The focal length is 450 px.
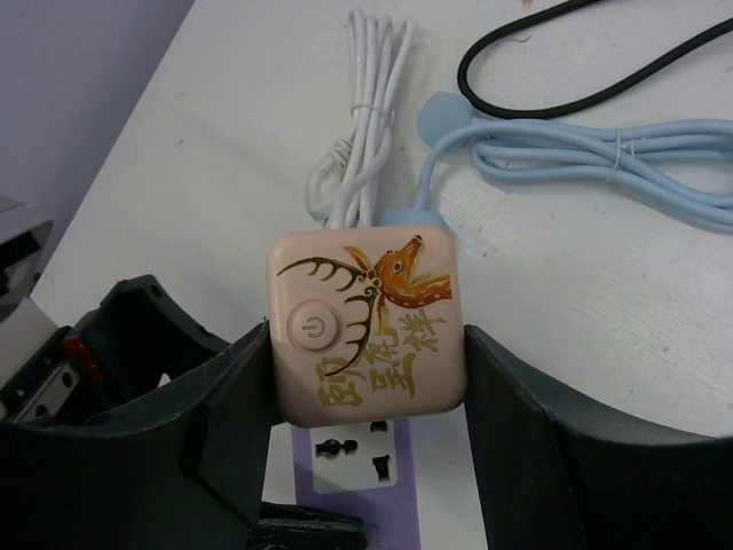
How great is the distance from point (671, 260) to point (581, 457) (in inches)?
9.96

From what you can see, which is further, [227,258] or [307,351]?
[227,258]

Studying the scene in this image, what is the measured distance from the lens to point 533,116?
298 mm

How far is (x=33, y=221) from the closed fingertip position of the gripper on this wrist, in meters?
0.121

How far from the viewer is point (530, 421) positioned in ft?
0.268

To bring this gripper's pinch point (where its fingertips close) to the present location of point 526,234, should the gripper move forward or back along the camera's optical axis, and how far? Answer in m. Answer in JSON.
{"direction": "forward", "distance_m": 0.147}

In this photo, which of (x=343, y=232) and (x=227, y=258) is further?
(x=227, y=258)

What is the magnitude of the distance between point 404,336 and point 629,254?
208 millimetres

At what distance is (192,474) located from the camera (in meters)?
0.079

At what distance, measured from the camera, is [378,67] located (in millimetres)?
348

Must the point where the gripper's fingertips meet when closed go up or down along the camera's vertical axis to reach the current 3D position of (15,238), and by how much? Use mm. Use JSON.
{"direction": "up", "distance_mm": 32}

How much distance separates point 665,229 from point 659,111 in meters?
0.075

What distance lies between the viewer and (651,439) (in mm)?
61

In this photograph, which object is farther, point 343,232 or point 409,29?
point 409,29

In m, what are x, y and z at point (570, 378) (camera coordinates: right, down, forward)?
(0.120, 0.059, 0.276)

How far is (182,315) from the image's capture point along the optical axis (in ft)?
0.756

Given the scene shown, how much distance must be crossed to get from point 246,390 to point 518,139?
0.789ft

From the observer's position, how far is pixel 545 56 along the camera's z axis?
1.002 feet

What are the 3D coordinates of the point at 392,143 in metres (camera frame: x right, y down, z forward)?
(0.012, -0.104, 0.339)

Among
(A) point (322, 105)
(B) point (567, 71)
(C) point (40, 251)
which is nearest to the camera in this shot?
(C) point (40, 251)

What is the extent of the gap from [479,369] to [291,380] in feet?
0.169

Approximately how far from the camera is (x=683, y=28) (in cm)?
27.7

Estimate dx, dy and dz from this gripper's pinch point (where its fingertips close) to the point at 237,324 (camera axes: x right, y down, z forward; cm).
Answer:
(-11.2, 1.7, 22.1)

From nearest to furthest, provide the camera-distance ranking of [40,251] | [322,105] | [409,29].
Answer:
[40,251]
[409,29]
[322,105]

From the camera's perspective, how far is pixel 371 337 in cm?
12.7

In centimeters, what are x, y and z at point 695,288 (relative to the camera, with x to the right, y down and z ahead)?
(18.5, 0.3, 25.8)

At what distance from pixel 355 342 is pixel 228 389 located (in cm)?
4.0
